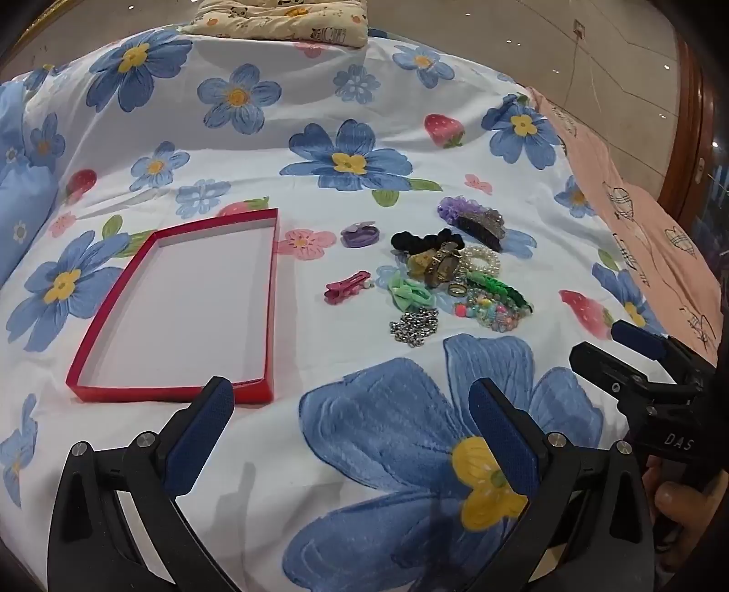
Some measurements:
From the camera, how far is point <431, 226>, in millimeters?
That's 419 millimeters.

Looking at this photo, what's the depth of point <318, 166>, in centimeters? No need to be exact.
Somewhere near 54 centimeters.

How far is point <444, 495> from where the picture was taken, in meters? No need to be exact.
It's roughly 0.14 meters from the lens.

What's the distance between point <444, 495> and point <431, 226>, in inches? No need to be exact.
Roughly 15 inches.

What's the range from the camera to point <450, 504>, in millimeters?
It's roughly 132 millimeters from the lens.

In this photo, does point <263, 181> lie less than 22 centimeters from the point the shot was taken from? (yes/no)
no

